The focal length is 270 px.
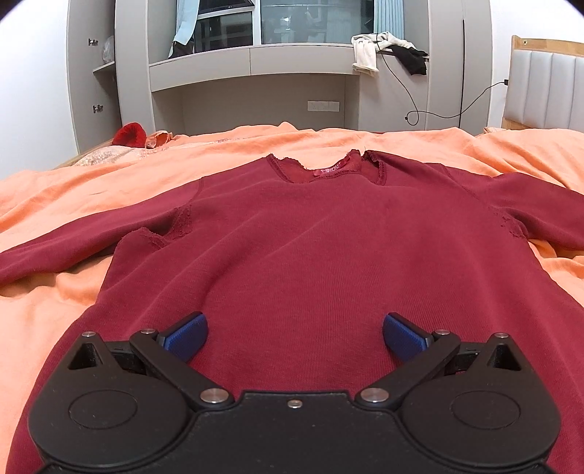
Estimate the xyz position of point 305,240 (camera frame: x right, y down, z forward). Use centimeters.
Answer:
(0.4, -1.1, 20.0)

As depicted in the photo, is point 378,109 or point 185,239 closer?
point 185,239

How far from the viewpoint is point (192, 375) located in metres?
0.070

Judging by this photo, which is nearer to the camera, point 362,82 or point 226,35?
point 362,82

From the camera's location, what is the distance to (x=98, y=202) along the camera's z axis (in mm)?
324

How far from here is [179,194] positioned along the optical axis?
0.307 m

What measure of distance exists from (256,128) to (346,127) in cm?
104.4

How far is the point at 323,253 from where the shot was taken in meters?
0.189

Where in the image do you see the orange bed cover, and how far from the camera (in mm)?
[73, 204], 325 mm

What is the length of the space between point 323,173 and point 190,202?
0.171m

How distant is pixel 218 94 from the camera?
5.900 feet

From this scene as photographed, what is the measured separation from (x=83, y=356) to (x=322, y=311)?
121mm

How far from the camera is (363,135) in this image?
540 millimetres

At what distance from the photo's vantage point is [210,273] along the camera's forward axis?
16.6cm

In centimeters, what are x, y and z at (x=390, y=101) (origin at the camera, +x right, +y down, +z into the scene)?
(54.3, -92.9, 140.3)

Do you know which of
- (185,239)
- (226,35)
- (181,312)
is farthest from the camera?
(226,35)

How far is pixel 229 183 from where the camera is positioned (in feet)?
1.021

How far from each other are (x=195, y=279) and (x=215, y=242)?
56mm
